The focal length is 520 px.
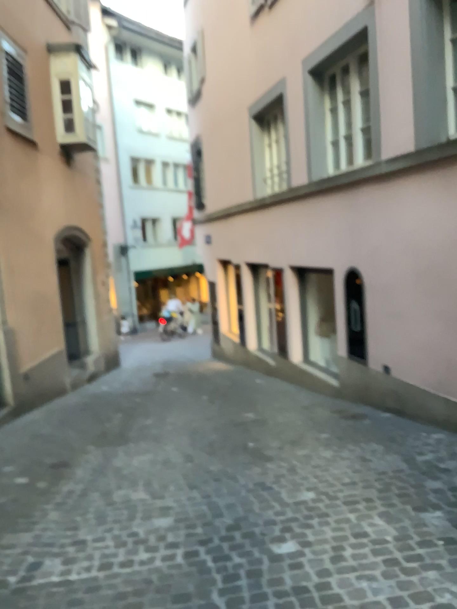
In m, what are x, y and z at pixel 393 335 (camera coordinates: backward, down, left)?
(-4.94, 0.36, -1.58)

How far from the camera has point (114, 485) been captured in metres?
3.89

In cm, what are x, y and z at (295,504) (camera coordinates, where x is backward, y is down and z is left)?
(-316, 127, -42)

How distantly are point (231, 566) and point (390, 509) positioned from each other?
3.30 ft

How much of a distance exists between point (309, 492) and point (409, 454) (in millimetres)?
1012

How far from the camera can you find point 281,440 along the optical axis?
462cm

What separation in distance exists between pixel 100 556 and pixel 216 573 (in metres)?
0.72

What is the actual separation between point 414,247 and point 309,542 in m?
2.89

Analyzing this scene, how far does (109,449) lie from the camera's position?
4.83 meters

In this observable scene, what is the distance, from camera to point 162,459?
14.5ft

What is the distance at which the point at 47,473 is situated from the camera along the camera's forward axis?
4285 millimetres

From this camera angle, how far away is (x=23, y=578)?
2.67 m

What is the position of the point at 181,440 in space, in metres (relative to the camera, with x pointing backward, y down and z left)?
(-4.94, 1.37, 0.45)

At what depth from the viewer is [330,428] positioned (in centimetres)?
484

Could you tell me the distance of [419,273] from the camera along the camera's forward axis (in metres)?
4.64

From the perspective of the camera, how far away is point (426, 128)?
4340 mm

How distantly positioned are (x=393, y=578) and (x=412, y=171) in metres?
3.33
